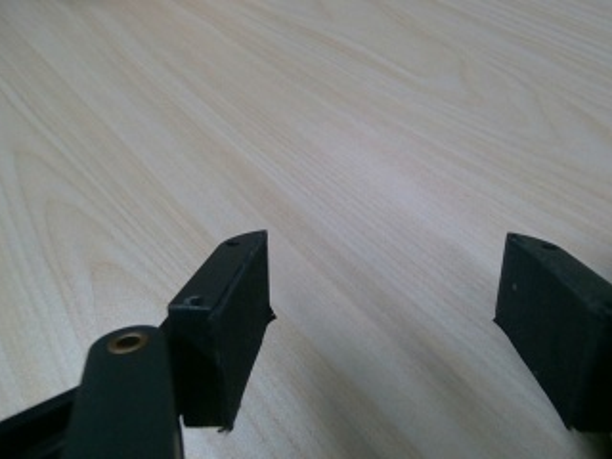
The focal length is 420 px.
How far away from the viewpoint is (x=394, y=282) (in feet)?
0.442

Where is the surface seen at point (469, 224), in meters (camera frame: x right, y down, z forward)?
(0.058, -0.002, 0.144)

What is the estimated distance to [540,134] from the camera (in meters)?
0.163

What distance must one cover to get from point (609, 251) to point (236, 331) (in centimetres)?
12.6

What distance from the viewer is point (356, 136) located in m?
0.176

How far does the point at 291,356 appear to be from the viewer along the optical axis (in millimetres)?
126

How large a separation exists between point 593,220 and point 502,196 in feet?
0.105

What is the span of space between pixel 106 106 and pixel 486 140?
17.7 centimetres

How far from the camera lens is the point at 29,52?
0.806 feet

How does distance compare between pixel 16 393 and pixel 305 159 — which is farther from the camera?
pixel 305 159

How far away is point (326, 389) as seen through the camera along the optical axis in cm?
11.9

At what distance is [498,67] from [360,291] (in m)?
0.134

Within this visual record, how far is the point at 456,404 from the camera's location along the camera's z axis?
0.366 feet

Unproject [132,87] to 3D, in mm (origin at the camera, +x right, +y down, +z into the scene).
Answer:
(-86, -71, 215)

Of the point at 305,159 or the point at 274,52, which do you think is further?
the point at 274,52

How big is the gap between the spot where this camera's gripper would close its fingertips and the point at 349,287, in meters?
0.028

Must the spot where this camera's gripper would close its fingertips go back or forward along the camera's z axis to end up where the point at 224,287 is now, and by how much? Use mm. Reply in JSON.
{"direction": "back", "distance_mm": 37}

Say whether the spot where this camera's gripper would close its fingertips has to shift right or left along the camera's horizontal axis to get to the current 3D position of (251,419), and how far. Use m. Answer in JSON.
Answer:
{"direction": "left", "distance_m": 0.034}

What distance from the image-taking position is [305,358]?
0.125 metres

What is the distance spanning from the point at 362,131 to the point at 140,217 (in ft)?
0.314

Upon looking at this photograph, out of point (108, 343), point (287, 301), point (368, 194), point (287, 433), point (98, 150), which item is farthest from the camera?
point (98, 150)

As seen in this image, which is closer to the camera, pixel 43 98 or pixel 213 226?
pixel 213 226

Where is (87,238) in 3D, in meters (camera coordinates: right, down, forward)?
(-0.081, 0.003, 0.163)

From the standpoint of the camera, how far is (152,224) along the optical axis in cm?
16.3

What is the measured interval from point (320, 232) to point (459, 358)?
63mm

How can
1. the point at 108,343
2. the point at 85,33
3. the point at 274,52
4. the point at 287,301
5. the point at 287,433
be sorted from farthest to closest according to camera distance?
1. the point at 85,33
2. the point at 274,52
3. the point at 287,301
4. the point at 287,433
5. the point at 108,343

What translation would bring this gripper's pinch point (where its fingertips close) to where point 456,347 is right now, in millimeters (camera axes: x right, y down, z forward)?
(26, 29, 9)
